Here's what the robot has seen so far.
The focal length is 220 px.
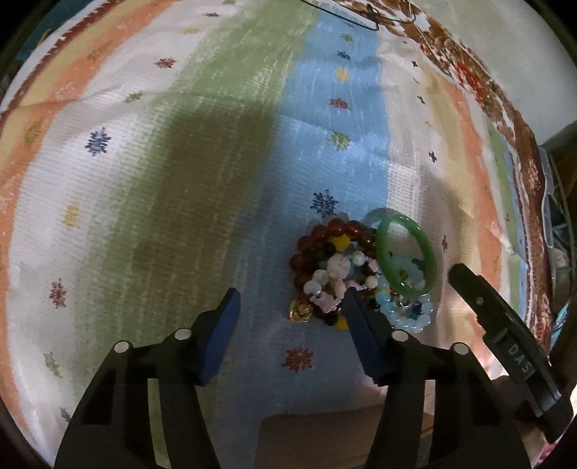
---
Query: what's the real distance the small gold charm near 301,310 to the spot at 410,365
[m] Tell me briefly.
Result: 0.093 m or so.
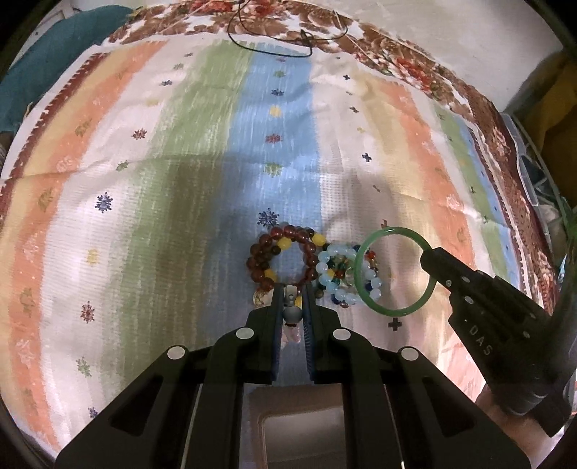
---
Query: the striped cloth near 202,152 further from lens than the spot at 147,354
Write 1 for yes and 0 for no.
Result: 1
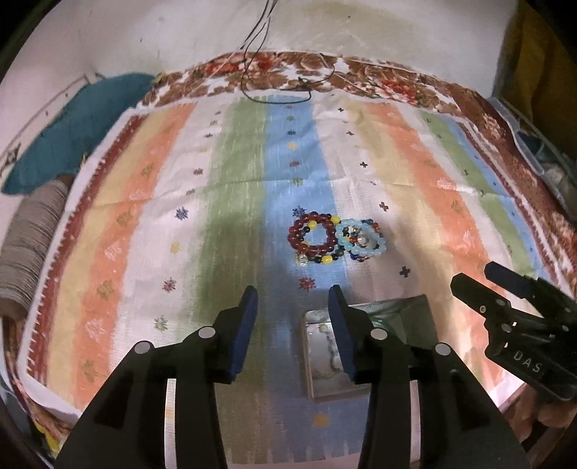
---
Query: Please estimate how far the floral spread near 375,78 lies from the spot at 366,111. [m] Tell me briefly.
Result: Just about 0.286 m.
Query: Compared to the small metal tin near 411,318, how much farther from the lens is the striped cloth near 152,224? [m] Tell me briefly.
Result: 0.100 m farther.
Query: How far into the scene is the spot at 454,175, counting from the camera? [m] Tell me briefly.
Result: It's about 0.418 m away.
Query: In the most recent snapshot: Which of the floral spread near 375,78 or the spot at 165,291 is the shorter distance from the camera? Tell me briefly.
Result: That would be the spot at 165,291.
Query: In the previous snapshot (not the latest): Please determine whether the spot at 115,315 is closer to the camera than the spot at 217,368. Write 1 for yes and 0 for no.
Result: 0
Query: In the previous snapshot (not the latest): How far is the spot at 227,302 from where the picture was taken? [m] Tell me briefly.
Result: The depth is 0.188 m.
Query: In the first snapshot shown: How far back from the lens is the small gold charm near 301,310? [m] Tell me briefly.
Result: 0.144 m from the camera.
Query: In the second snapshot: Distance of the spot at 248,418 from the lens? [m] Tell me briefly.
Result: Roughly 0.151 m from the viewpoint.
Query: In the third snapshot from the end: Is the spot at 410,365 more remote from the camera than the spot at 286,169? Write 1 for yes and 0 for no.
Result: 0
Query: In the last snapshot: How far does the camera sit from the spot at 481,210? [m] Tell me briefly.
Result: It's roughly 0.364 m from the lens.
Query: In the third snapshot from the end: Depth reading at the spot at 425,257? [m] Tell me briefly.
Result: The camera is 0.179 m from the spot at 425,257.
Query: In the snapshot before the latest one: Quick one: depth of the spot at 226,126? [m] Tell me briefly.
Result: I'd estimate 0.252 m.
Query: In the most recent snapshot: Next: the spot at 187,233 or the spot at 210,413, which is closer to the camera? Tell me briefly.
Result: Looks like the spot at 210,413.
